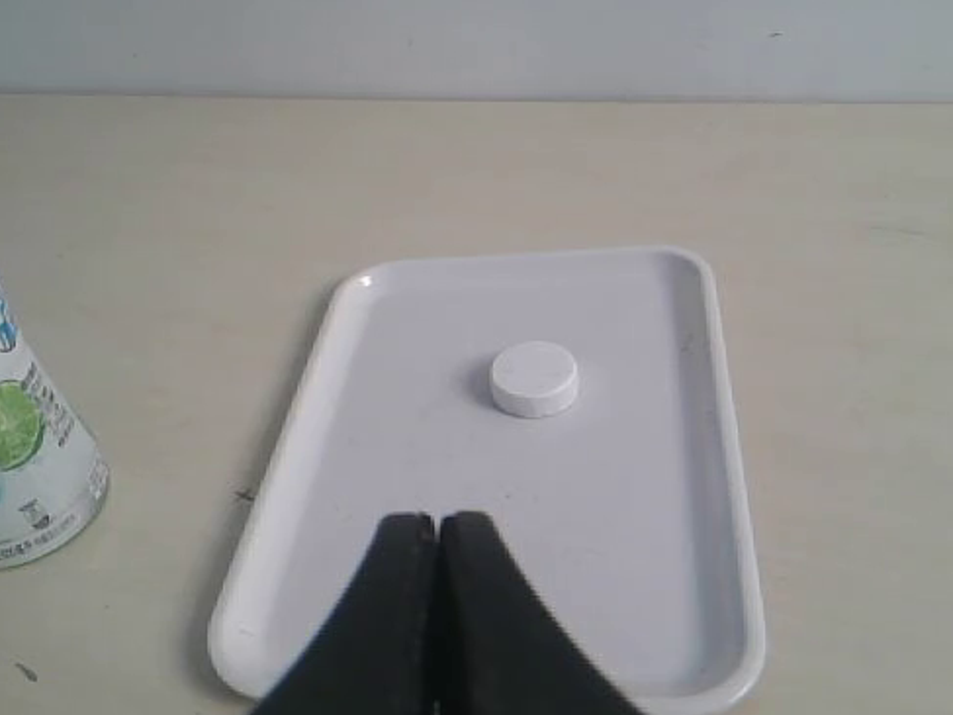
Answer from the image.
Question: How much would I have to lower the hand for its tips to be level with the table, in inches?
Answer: approx. 8.2 inches

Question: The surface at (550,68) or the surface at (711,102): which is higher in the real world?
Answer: the surface at (550,68)

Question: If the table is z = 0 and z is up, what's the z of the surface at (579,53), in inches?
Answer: approx. 1.4 inches

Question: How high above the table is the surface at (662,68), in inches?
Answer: approx. 0.9 inches

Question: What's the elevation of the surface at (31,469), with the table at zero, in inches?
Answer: approx. 2.0 inches

